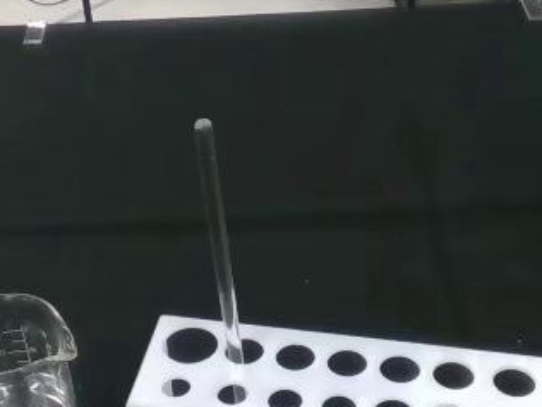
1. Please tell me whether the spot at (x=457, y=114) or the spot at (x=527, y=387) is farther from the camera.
The spot at (x=457, y=114)
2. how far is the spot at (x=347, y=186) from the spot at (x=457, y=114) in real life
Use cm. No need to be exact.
14 cm
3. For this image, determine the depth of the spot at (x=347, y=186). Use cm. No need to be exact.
84 cm
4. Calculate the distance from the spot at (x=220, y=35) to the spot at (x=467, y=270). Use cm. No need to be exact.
41 cm
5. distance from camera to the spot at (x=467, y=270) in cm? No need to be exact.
76 cm
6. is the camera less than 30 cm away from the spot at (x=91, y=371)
Nope
